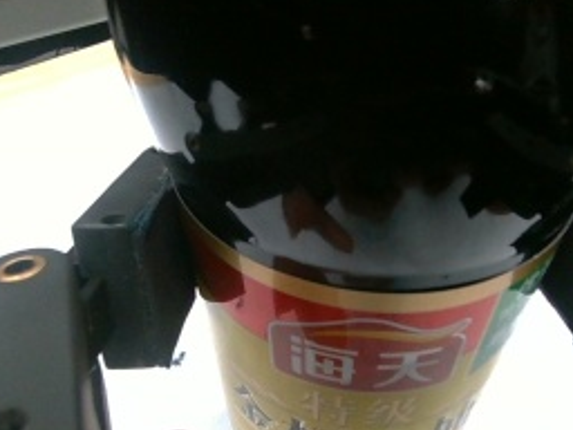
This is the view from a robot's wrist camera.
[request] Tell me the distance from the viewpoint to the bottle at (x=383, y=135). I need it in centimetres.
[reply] 5.5 cm
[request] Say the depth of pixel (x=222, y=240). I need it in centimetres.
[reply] 7.7 cm
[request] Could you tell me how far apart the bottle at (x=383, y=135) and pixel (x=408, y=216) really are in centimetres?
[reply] 1.2 cm
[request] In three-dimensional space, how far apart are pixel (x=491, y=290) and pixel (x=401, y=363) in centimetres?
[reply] 2.0 cm
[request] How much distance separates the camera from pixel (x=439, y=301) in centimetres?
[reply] 7.2 cm
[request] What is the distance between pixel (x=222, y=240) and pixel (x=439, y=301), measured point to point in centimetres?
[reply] 3.4 cm
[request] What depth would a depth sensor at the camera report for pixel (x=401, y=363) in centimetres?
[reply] 8.1 cm
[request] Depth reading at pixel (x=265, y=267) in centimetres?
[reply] 7.4 cm
